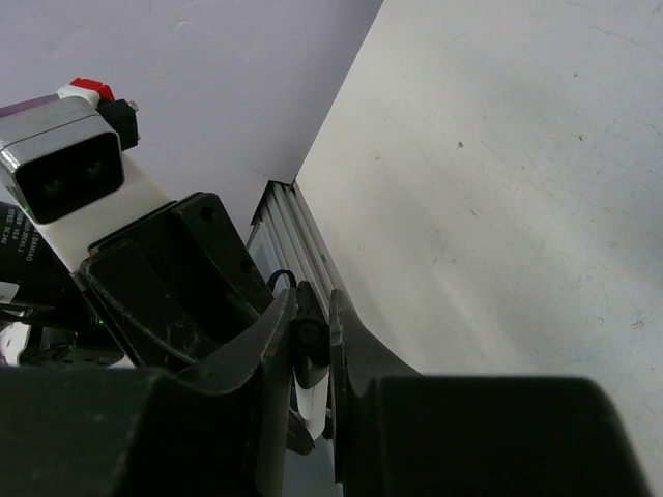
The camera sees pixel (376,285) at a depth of forty-four centimetres.
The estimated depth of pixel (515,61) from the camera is thirty-two centimetres.
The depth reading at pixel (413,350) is thirty-eight centimetres.
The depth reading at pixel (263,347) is nine centimetres.
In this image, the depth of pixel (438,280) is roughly thirty-six centimetres.
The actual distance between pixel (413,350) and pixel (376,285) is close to nine centimetres.
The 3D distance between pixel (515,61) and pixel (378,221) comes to twenty centimetres.
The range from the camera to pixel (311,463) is forty-nine centimetres.
